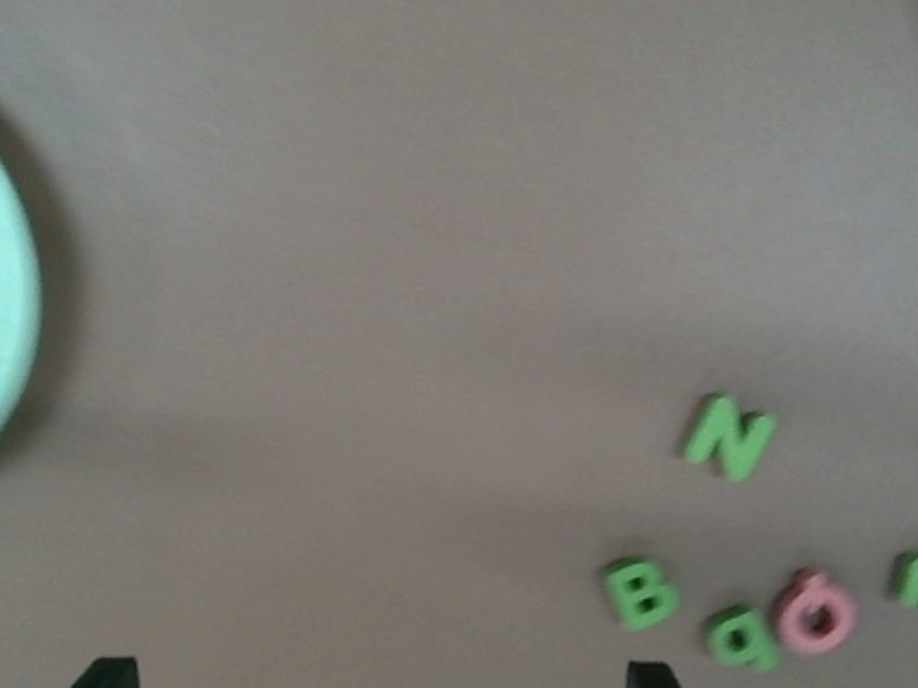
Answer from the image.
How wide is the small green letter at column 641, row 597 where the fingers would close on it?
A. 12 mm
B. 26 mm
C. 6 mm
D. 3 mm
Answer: B
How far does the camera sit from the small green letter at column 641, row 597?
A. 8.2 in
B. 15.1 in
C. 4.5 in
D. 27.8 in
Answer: B
